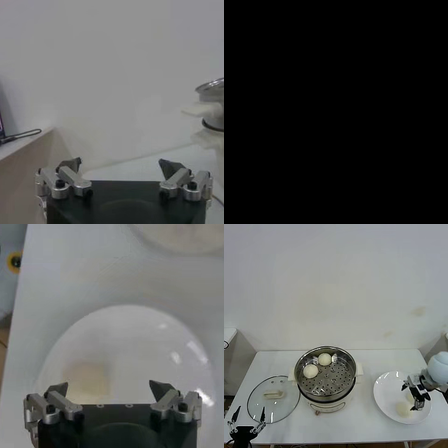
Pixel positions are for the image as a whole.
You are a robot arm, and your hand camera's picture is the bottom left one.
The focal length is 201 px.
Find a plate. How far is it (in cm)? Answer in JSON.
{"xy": [129, 346], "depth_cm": 35.9}
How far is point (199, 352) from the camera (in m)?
0.353
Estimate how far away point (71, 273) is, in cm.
35.3
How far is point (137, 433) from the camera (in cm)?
13.1
